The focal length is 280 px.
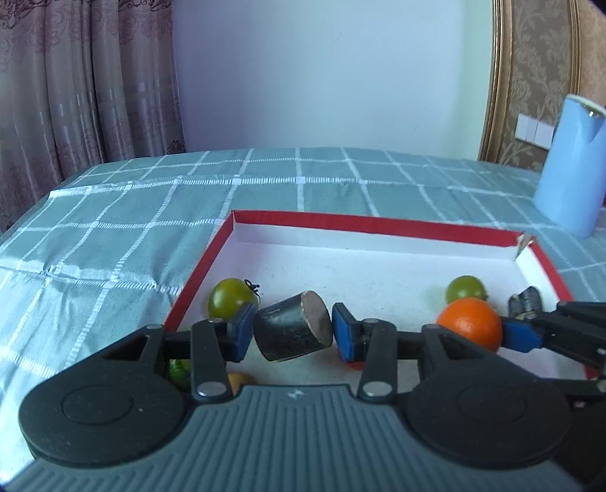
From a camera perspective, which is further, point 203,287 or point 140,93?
point 140,93

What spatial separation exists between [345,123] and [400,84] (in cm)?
25.3

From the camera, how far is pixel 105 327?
0.588 ft

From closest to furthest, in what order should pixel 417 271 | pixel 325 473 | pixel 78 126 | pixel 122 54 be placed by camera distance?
pixel 325 473 < pixel 417 271 < pixel 78 126 < pixel 122 54

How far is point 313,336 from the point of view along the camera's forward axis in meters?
0.125

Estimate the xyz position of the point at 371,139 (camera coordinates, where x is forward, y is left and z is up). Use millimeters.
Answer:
(978, -281, 376)

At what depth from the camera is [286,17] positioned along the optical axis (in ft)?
2.562

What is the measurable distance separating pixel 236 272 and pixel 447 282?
7.32 inches

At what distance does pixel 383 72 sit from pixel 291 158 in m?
0.644

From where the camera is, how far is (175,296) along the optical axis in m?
0.212

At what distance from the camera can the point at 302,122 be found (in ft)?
3.308

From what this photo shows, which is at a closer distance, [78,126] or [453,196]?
[453,196]

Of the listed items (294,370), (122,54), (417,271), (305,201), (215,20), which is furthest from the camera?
(215,20)

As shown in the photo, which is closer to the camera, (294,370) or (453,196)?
(294,370)

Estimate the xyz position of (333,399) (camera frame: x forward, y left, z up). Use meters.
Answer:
(0.057, -0.009, -0.036)

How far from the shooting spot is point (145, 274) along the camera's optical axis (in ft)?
0.758

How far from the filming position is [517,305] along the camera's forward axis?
0.546 feet

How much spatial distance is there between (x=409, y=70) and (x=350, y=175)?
69.4cm

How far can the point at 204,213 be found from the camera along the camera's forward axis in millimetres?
321

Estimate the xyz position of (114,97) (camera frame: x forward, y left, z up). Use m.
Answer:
(0.683, 0.580, 0.458)

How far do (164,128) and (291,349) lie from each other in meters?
1.213

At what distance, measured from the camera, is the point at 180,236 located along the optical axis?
28.2cm

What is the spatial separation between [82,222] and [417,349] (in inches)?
15.86
